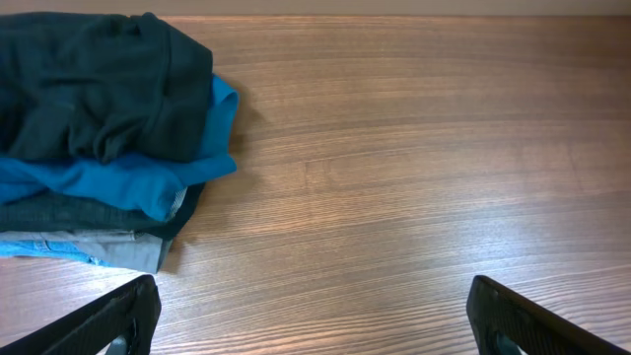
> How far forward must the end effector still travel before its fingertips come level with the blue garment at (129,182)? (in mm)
203
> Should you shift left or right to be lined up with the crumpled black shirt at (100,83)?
left
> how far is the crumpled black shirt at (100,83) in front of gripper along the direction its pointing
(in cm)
24.3
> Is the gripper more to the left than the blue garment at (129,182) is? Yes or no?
no
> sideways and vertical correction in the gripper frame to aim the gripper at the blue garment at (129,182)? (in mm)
left: 181 / down: 67
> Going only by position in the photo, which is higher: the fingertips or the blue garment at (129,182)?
the blue garment at (129,182)
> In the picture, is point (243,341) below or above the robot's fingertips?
below
